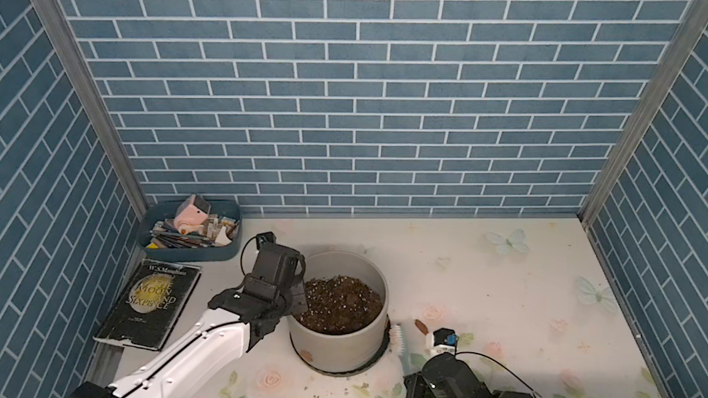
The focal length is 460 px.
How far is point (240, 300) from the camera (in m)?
0.633
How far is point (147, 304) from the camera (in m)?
1.035
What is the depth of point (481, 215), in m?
1.282
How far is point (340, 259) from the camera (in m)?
0.914
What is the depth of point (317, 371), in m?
0.931
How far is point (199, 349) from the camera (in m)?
0.536
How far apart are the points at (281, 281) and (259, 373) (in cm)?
33.8
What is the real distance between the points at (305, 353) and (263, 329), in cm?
27.5
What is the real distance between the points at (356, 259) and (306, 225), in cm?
35.2
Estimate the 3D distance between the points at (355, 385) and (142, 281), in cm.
55.2
